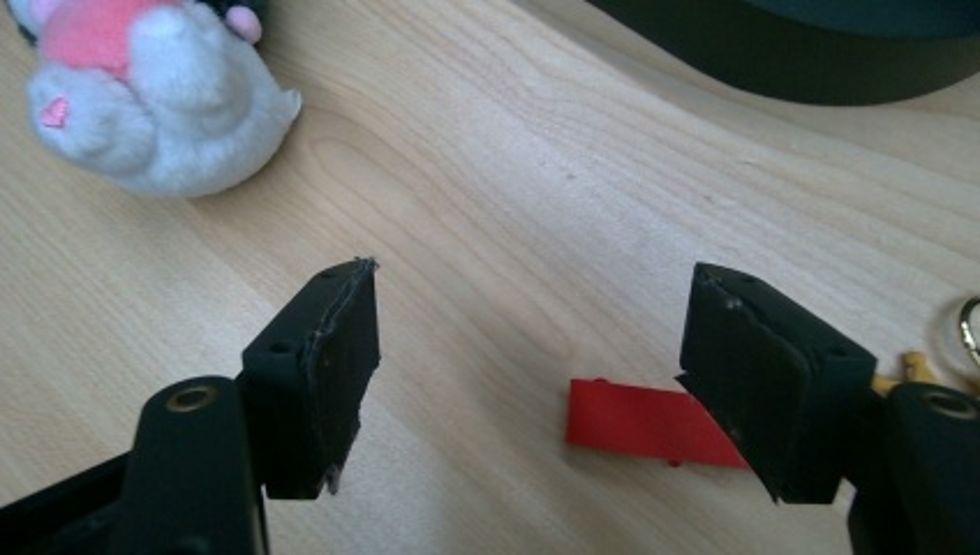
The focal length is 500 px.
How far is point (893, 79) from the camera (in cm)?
13.6
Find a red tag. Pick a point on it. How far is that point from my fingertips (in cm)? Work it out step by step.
Where the fingertips would meet: at (528, 306), depth ~ 11.2 cm
Red tag: at (648, 424), depth ~ 12.1 cm
Forward = object depth - fingertip depth = 12.1 - 11.2 = 0.9 cm
Right of the fingertips ~ 3.0 cm
Down from the fingertips ~ 2.9 cm
Distance = sqrt(forward**2 + right**2 + down**2) = sqrt(0.9**2 + 3.0**2 + 2.9**2) = 4.3 cm
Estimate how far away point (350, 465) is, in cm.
13.5
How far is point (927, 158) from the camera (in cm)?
14.4
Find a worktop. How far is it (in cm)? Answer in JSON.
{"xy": [555, 232], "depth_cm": 14.7}
